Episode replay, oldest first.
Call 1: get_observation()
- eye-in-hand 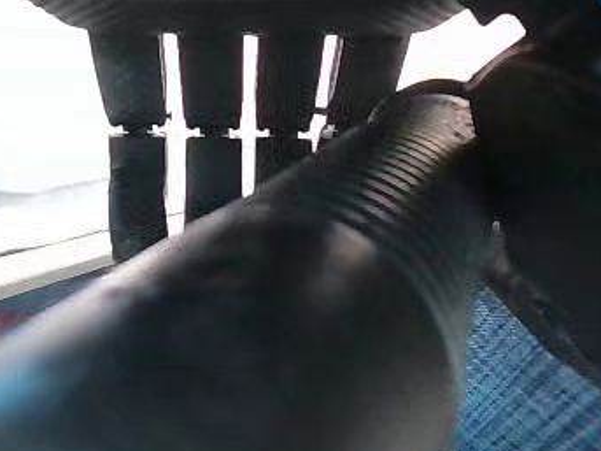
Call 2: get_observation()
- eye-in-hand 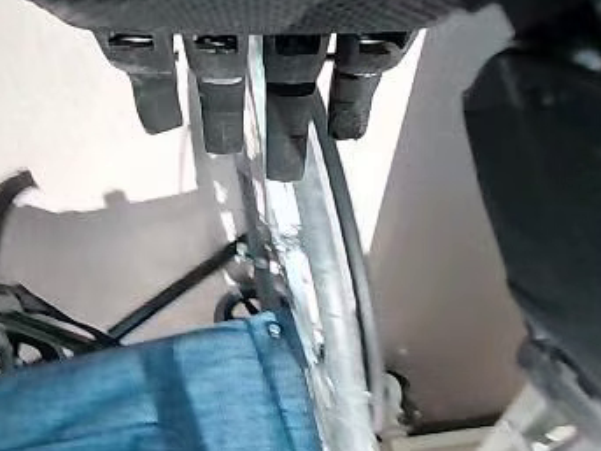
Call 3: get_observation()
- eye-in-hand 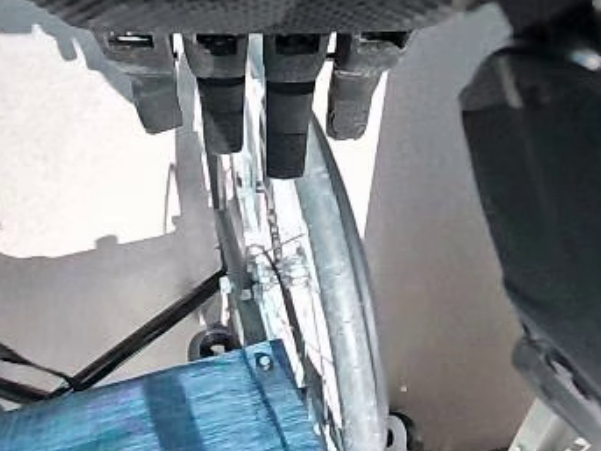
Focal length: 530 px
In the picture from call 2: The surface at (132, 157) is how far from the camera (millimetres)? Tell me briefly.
The surface at (132, 157) sits about 766 mm away.
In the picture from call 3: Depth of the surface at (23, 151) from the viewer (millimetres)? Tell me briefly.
Somewhere near 673 mm.
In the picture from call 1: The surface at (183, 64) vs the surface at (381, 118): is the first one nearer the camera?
No.
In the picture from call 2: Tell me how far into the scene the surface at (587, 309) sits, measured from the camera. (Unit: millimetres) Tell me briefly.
Roughly 69 mm from the viewpoint.
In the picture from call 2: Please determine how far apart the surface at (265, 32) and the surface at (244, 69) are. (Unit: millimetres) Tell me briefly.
55 mm
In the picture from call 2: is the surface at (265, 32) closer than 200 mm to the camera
Yes.
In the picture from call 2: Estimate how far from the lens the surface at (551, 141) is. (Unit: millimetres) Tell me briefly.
Somewhere near 62 mm.
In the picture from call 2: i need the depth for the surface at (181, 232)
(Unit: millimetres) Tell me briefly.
883 mm, roughly.
